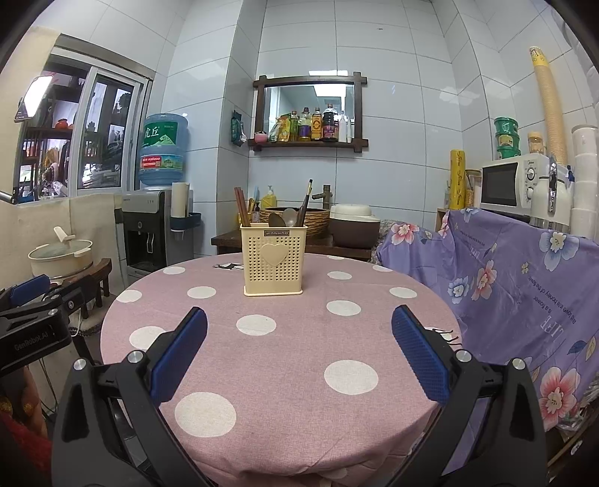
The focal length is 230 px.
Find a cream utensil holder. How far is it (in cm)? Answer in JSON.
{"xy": [273, 251], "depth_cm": 48.6}
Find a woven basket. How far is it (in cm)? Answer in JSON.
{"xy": [317, 218], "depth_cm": 110.8}
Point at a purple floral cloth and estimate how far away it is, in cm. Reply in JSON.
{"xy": [496, 266], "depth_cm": 60.0}
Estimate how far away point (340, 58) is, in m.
1.22
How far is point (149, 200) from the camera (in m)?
0.92
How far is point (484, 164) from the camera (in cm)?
93.7
